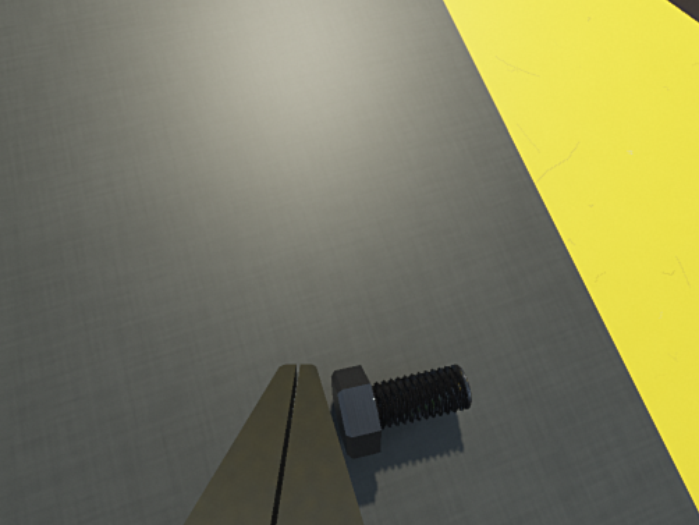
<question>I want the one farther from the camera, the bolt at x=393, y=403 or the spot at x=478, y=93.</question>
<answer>The spot at x=478, y=93.</answer>
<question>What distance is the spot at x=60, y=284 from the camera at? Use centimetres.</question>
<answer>~23.6 centimetres.</answer>
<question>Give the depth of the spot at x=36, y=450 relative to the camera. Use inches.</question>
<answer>~8.5 inches.</answer>
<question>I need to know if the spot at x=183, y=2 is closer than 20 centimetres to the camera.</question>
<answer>Nope.</answer>
